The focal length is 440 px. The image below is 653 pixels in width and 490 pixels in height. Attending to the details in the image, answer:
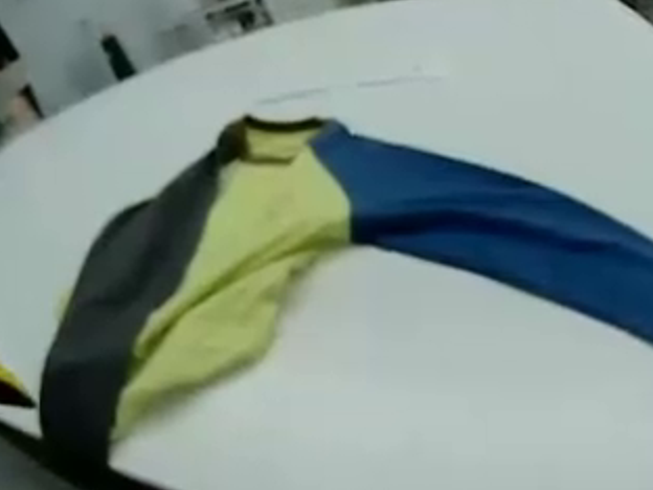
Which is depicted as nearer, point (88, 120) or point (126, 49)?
point (88, 120)

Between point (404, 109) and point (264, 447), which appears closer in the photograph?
point (264, 447)

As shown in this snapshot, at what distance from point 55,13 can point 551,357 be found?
348.4cm

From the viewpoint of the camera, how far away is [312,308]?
322mm

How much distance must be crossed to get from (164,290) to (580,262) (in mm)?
341

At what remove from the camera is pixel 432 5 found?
936mm

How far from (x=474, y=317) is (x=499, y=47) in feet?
1.77

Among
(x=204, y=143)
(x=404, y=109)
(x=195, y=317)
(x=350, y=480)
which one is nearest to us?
(x=350, y=480)

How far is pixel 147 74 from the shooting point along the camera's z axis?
134.5 cm

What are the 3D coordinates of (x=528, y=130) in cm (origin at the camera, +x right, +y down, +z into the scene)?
(21.3, -12.6, 42.5)

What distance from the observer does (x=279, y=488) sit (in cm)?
22.2

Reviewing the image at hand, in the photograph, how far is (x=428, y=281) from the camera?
1.020ft

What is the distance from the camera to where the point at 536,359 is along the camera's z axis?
242mm

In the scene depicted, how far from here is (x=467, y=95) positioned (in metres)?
0.52

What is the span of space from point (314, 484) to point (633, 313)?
230 mm

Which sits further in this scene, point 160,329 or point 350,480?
point 160,329

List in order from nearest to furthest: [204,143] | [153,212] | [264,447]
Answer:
[264,447] → [153,212] → [204,143]

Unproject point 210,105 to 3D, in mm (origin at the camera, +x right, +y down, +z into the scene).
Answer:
(-201, -261, 770)

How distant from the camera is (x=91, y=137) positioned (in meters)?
0.97

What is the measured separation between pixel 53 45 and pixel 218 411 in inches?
134.08

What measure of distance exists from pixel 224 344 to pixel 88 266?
212 millimetres

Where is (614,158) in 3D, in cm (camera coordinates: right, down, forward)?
(27.8, -9.6, 36.0)

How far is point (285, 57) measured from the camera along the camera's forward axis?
0.87 meters
